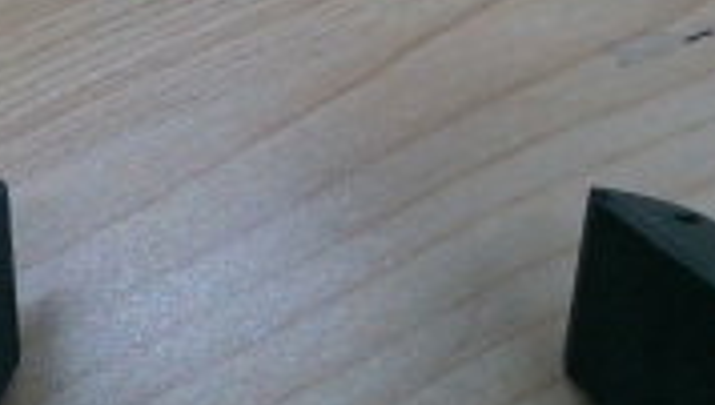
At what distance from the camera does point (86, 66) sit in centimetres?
12.2

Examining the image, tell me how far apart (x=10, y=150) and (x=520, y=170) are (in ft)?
0.23

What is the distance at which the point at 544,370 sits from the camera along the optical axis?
11.1 centimetres

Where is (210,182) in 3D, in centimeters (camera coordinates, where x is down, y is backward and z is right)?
(-0.3, -11.6, -2.0)

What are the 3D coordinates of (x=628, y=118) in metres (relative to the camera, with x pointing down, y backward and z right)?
(-0.012, -0.132, 0.037)

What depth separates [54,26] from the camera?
0.12 meters

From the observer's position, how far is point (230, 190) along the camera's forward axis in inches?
4.57

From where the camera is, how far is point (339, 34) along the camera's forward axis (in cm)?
13.2

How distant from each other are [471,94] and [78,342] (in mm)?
65

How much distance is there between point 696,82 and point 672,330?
0.07m

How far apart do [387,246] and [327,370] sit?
1.9 cm

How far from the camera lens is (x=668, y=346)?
0.08m

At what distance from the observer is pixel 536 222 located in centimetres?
12.1

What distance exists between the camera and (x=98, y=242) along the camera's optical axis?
0.359ft

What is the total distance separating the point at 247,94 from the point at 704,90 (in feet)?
0.22

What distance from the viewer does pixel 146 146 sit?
0.12 m

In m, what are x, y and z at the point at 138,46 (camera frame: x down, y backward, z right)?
(-0.023, -0.125, -0.032)

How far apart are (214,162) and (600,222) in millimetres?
51
